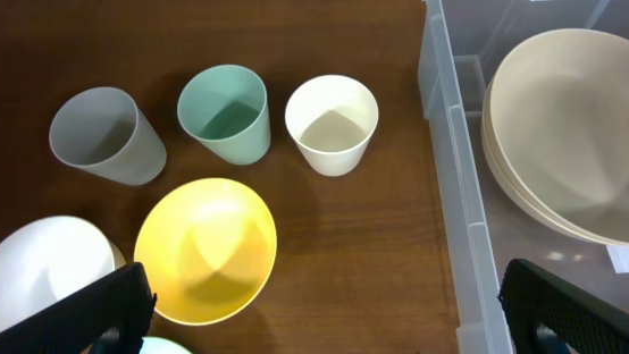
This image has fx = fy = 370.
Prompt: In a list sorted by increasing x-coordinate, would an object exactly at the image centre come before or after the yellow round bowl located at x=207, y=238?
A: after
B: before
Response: A

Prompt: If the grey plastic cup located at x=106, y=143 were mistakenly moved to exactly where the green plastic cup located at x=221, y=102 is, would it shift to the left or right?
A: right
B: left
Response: A

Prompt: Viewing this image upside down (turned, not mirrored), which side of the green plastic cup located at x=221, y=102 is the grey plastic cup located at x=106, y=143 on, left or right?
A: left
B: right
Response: B

